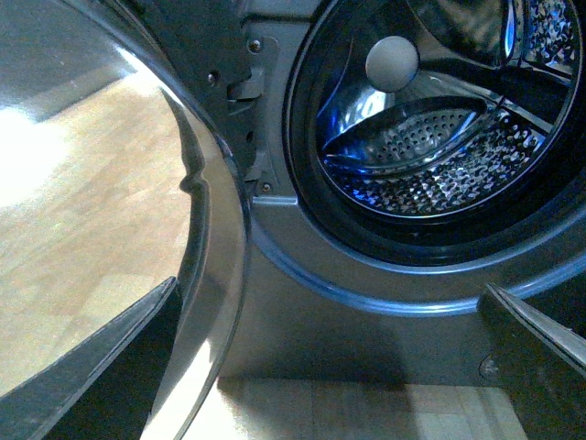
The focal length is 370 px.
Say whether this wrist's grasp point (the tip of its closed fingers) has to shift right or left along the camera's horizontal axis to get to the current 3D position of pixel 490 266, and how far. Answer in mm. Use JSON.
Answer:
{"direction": "right", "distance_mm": 253}

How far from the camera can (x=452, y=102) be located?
2.672 feet

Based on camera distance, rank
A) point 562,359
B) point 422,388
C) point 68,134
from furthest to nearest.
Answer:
1. point 422,388
2. point 68,134
3. point 562,359

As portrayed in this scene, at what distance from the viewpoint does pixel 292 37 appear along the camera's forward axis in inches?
12.88

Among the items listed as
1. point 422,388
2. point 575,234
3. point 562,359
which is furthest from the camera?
point 422,388

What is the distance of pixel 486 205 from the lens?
53.4 centimetres

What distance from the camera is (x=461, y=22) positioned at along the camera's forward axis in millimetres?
708

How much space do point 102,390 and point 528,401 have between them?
0.293 feet

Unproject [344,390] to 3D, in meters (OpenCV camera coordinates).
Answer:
(0.094, 0.297, 0.654)

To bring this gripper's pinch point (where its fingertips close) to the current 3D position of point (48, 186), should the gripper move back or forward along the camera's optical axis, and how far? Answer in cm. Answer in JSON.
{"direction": "forward", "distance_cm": 10.9}

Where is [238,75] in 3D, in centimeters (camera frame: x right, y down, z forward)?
(-4.5, -12.5, 30.5)

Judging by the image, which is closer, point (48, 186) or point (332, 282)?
point (48, 186)

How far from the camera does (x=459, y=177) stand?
683 mm

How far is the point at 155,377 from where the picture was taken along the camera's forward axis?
86mm

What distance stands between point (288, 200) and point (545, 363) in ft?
1.208

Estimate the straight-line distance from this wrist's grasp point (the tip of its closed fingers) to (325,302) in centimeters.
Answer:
43.4

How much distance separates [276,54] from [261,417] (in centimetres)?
56.0

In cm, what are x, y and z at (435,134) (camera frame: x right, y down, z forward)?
(31.7, -20.2, 80.9)

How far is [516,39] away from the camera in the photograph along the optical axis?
0.705 metres

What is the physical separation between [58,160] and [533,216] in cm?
50.6

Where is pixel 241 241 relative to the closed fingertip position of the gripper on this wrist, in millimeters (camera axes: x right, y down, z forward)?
(-43, -8, 133)

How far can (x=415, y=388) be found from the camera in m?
0.660

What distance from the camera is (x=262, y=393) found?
0.647m

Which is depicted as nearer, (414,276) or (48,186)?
(48,186)

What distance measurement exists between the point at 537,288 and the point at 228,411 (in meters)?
0.518

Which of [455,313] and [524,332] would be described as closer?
[524,332]
